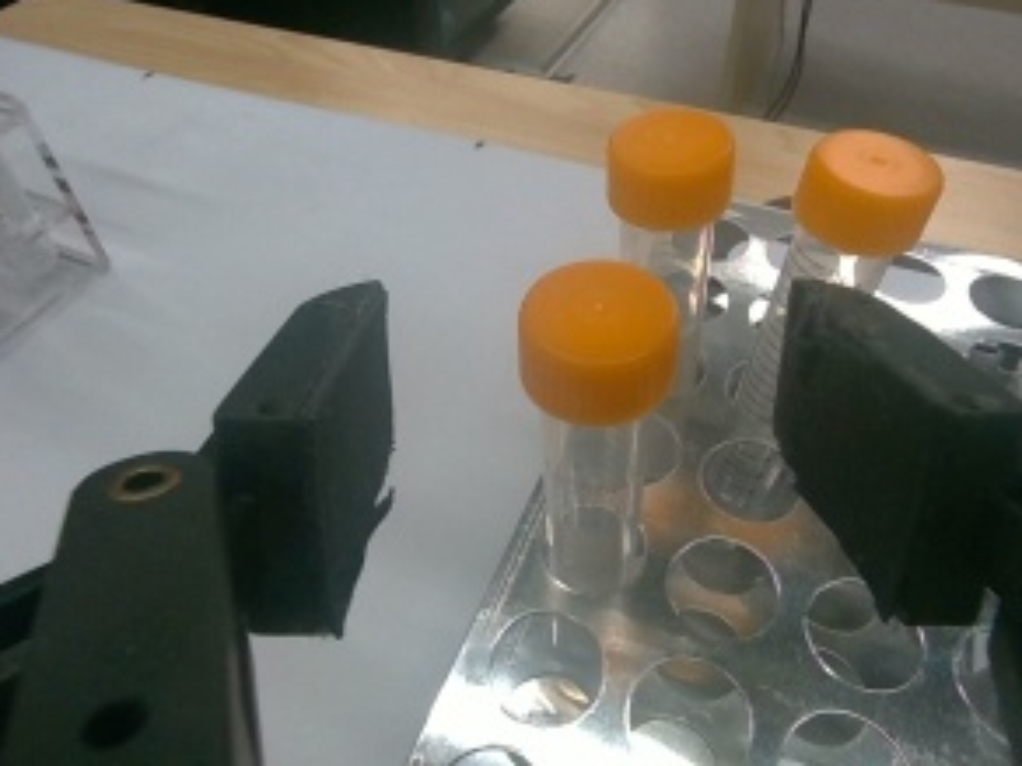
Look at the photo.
I want to know how far the orange-capped tube located at (x=596, y=320) is from the camera.

9.4 cm, roughly.

I want to know how far the orange screw cap located at (x=869, y=190) is from the camera.

11.4 cm, roughly.

What does the orange screw cap located at (x=869, y=190) measure across?

I'd say 1.9 cm.

